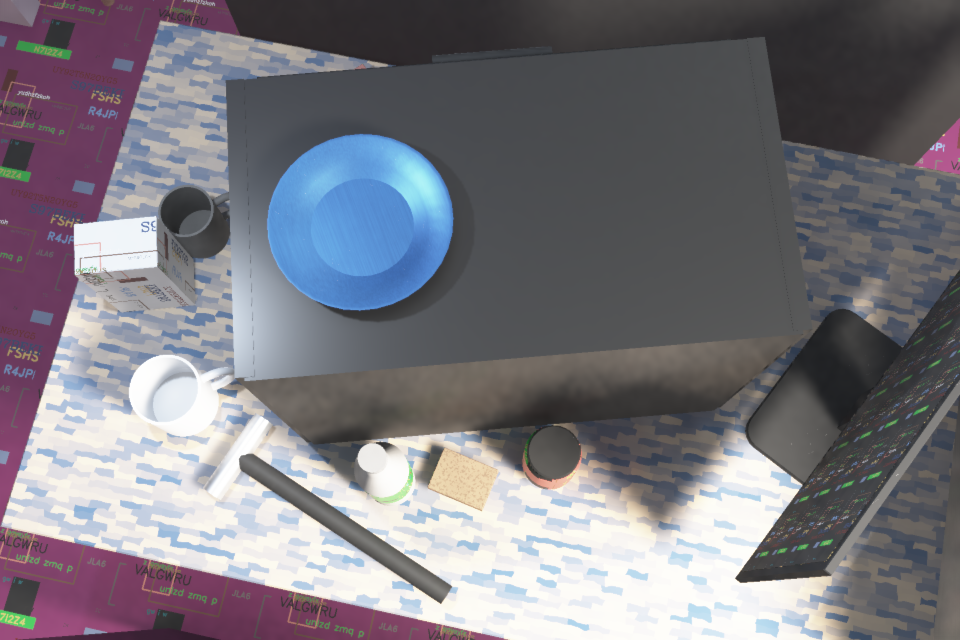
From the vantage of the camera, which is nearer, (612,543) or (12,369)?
(612,543)

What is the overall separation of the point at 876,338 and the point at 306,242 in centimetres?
77.1

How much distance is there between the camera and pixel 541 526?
1356 mm

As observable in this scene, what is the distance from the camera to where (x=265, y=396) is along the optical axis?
1063mm

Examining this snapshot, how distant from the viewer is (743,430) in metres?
1.383

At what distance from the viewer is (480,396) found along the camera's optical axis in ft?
3.804

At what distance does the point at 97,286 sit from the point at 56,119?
1.354 meters

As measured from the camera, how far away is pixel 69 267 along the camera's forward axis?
2.413 m

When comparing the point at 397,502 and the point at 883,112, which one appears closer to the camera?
the point at 397,502

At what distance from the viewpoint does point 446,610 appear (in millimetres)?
1332

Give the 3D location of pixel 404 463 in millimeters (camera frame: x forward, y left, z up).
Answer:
(1231, 84, -159)

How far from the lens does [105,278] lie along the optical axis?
1.287m

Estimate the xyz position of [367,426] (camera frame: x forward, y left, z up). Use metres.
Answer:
(1.284, 0.130, -0.123)

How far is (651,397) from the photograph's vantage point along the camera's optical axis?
1256mm

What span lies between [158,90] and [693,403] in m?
0.824

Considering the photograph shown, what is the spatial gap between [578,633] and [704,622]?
152 millimetres

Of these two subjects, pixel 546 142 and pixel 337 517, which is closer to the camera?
pixel 546 142
